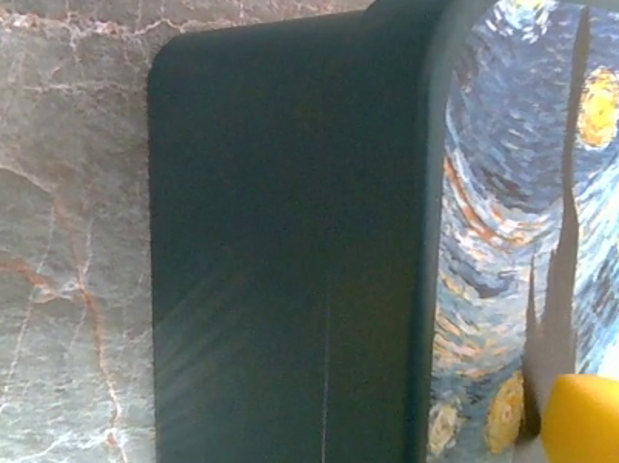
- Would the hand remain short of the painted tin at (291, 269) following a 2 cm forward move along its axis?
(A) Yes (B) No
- B
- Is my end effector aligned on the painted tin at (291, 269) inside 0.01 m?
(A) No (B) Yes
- A
